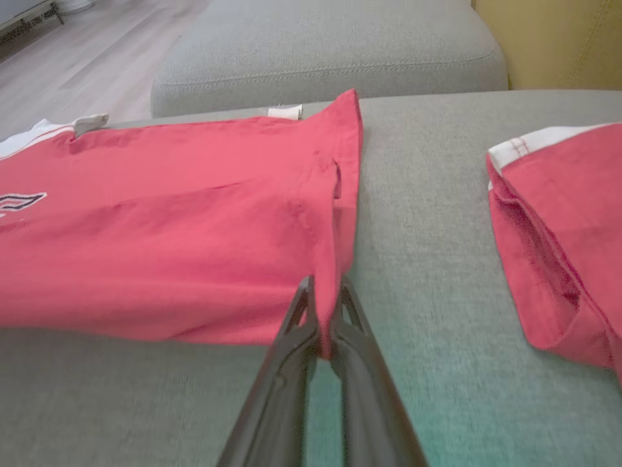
Input: The surface at 13,176 and the surface at 517,223: which of them is farther from the lens? Reply in plain English.
Output: Depth comparison of the surface at 13,176 and the surface at 517,223: the farther is the surface at 13,176.
Input: How far does the camera sit from the surface at 406,148 (centimeters)? Reply in plain English.
Output: Looking through the camera, the surface at 406,148 is about 23.3cm away.
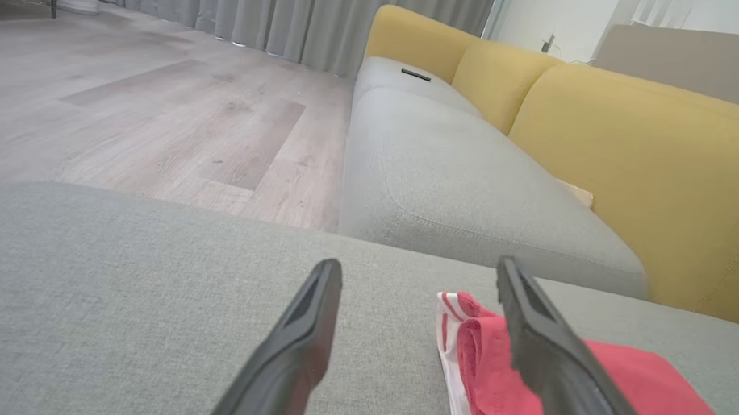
Input: The surface at 599,168 and the surface at 33,52: which of them is farther from the lens? Reply in plain English.
Output: Depth comparison of the surface at 599,168 and the surface at 33,52: the farther is the surface at 33,52.
Input: How far does the camera sit from the surface at 398,349 (centimeters)? Reply in plain English.
Output: Looking through the camera, the surface at 398,349 is about 26.8cm away.
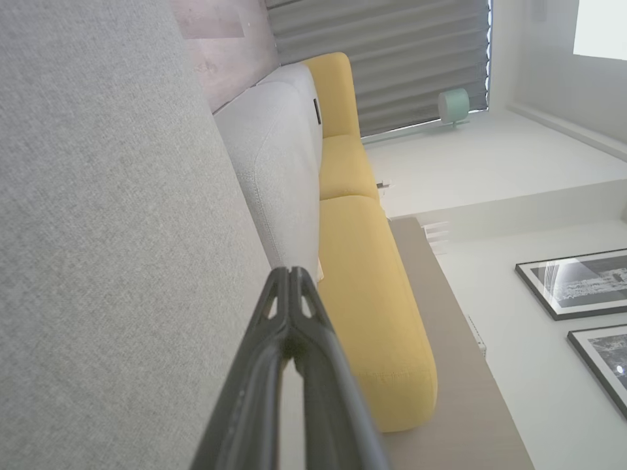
Input: The surface at 612,113 and the surface at 194,165: which of them is farther from the lens? Reply in plain English.
Output: Depth comparison of the surface at 612,113 and the surface at 194,165: the farther is the surface at 612,113.
Input: How far does the camera sit from the surface at 577,228 (centimeters)? Reply in plain English.
Output: Looking through the camera, the surface at 577,228 is about 210.6cm away.
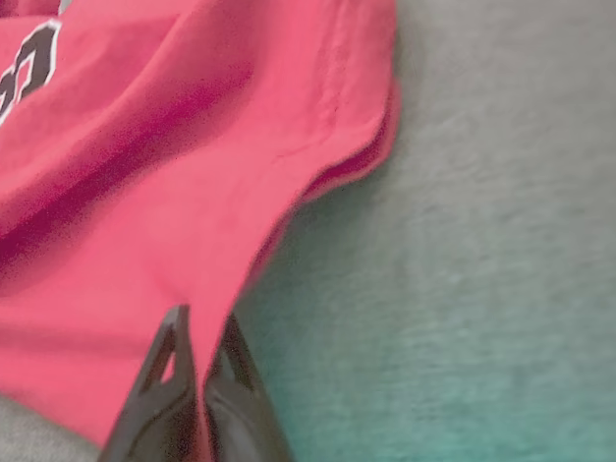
Input: The surface at 166,84 and the surface at 67,444: which of them is farther from the lens? Reply in plain English.
Output: Depth comparison of the surface at 166,84 and the surface at 67,444: the farther is the surface at 166,84.
Input: How far does the camera sit from the surface at 544,134 (centimeters)? Reply in plain English.
Output: Looking through the camera, the surface at 544,134 is about 13.5cm away.
